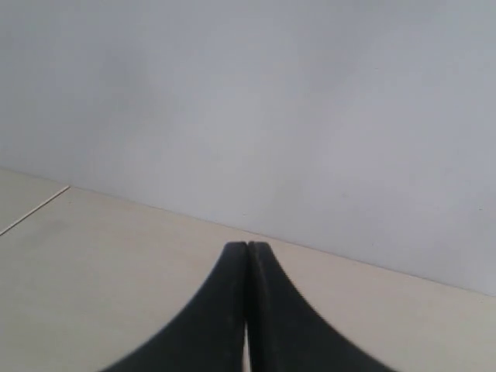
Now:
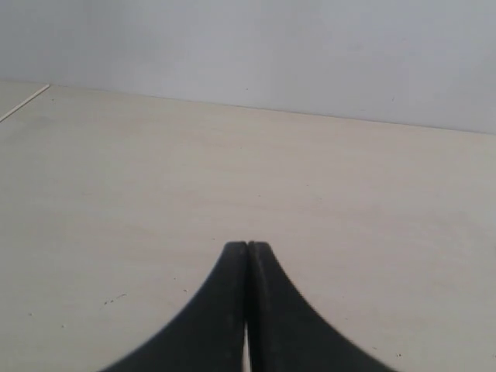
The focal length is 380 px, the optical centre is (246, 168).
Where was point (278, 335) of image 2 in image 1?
on the gripper
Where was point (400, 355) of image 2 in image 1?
out of view
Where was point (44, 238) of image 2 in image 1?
[48, 355]
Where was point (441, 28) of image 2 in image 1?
[418, 196]
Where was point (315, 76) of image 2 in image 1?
[308, 216]
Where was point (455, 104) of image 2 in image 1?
[431, 260]
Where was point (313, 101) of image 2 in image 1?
[305, 236]
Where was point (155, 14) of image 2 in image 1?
[179, 148]
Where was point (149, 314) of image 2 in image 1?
out of view
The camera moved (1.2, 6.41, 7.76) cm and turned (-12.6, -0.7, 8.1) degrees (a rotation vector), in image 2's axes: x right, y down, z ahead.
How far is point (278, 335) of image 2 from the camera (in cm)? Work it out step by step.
Match in image 1: it moves with the camera, so can't triangulate
Depth ≈ 6.9 cm
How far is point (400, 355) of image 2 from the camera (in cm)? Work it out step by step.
Match in image 1: out of view, so can't triangulate
Depth ≈ 29.2 cm
